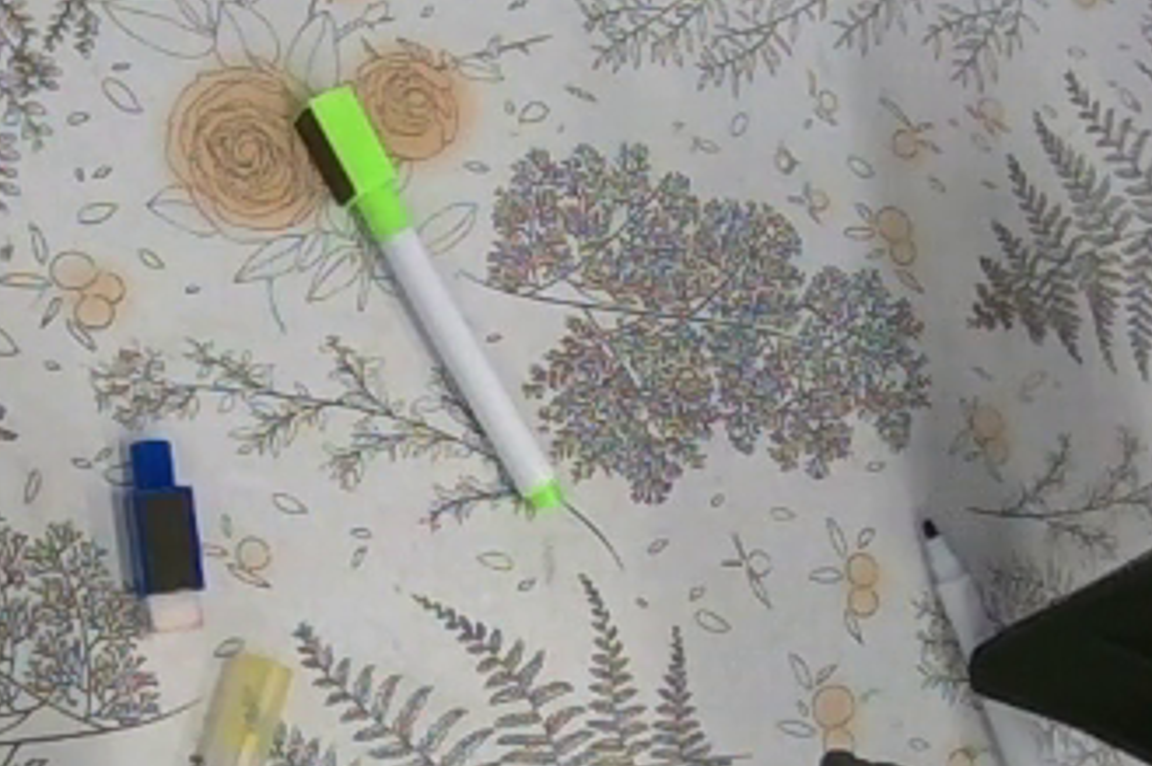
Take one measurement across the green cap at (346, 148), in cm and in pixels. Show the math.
Real size ≈ 3.4 cm
Edges: (318, 95), (392, 234)
Size in the image = √((392 - 318)² + (234 - 95)²) = 157 px
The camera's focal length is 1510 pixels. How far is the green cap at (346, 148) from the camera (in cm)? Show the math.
Depth = focal length · real size / size in the image = 1510 · 3.4 / 157 = 32.7 cm
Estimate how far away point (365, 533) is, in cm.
34.3
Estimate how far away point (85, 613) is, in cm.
31.9
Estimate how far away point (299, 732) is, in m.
0.333
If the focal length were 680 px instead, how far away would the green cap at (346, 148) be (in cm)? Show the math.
Depth = focal length · real size / size in the image = 680 · 3.4 / 157 = 14.7 cm
